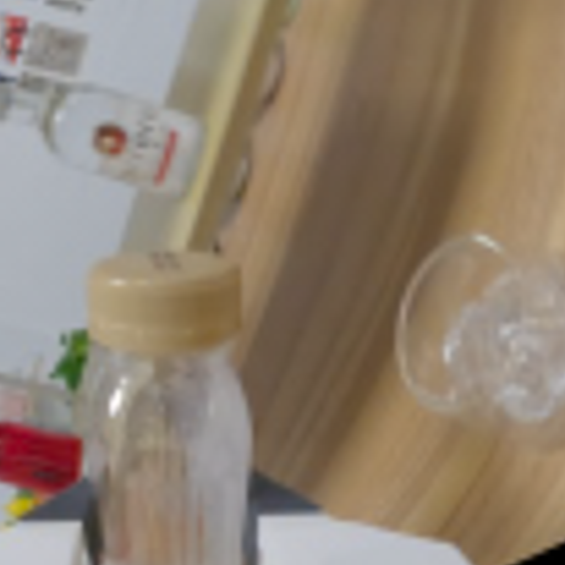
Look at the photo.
Input: The point at [556, 304] or the point at [320, 117], farther from camera?
Output: point at [320, 117]
Input: The point at [403, 518] or the point at [134, 57], farther from camera?
Output: point at [134, 57]
Input: The point at [172, 490] or the point at [381, 408], farther from camera?
Output: point at [381, 408]
Input: What is the direct line distance between the point at [381, 408] and the point at [320, 117]? Answer in metres. Number only.
Output: 0.297
Input: How far away from the viewer does the point at [430, 304] sit? Answer in metres. Number only.
Output: 0.188
